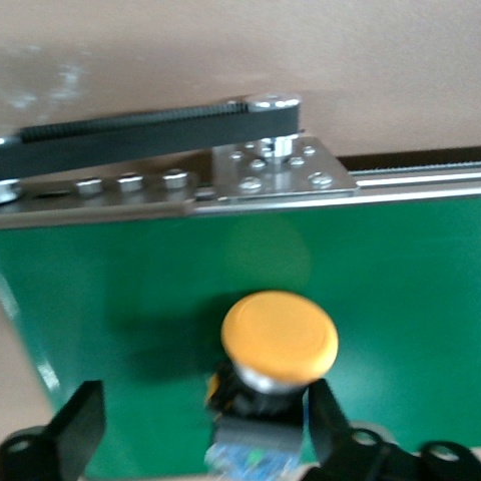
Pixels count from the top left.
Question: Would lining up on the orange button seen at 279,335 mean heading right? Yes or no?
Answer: yes

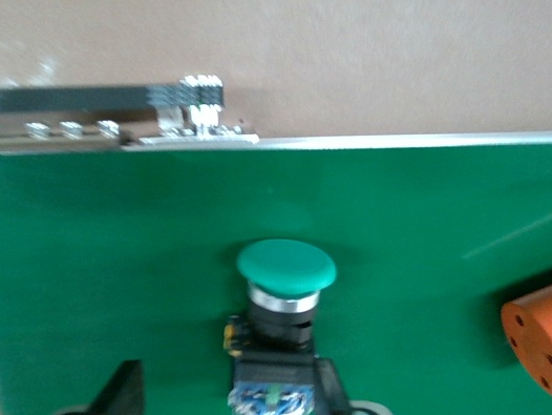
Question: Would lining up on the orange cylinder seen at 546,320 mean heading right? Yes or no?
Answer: yes

